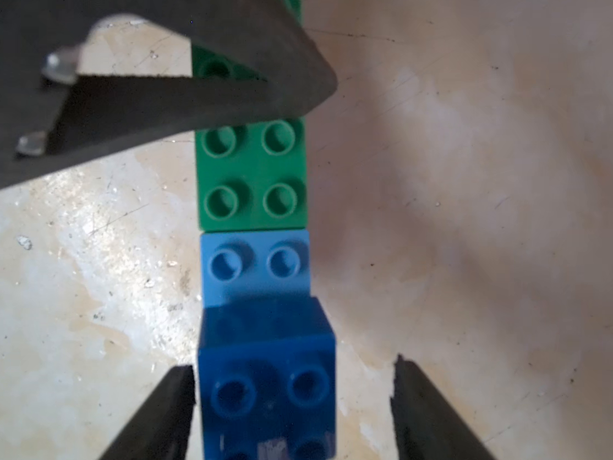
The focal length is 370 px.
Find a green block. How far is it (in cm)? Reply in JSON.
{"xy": [250, 158], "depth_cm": 10.8}
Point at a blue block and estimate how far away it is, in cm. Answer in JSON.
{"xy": [268, 341], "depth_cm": 9.0}
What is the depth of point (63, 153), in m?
0.070
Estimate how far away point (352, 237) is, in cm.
18.7
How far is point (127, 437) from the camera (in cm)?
7.1
